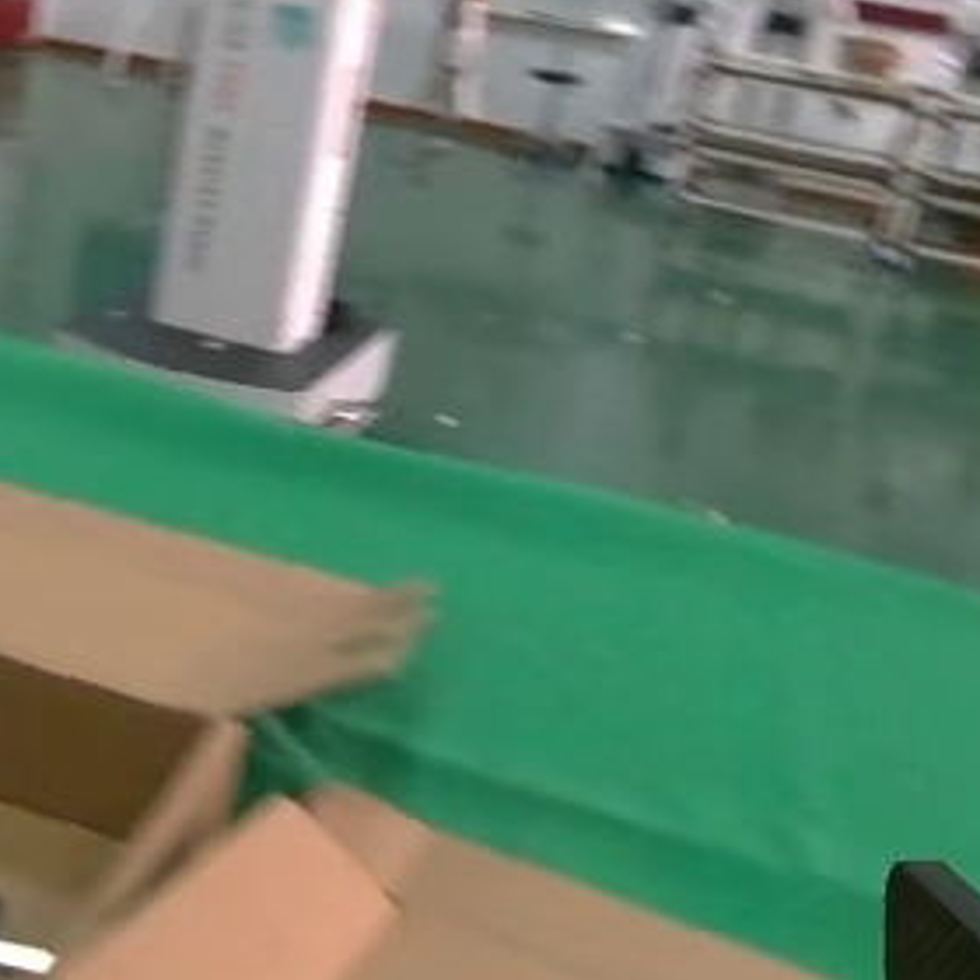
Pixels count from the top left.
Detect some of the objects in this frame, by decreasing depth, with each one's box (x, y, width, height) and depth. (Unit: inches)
stool: [528, 66, 56, 95]; 247.8 in
brown cardboard box: [844, 35, 62, 45]; 231.0 in

